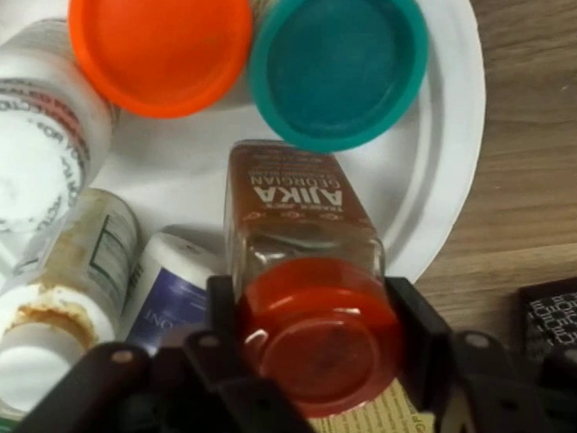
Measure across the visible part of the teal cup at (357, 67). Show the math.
True size: about 4.9 cm
Edges: (261, 28), (417, 92)
Size in the image = sqrt((417 - 261)^2 + (92 - 28)^2) = 169 px
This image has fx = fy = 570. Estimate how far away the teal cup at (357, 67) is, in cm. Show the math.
Depth = focal length * true size / size in the image = 570 * 4.9 / 169 = 16.5 cm
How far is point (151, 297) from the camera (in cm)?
21.6
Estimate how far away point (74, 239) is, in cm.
19.9
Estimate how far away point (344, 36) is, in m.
0.158
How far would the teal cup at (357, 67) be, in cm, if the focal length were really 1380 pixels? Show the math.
Depth = focal length * true size / size in the image = 1380 * 4.9 / 169 = 40.0 cm
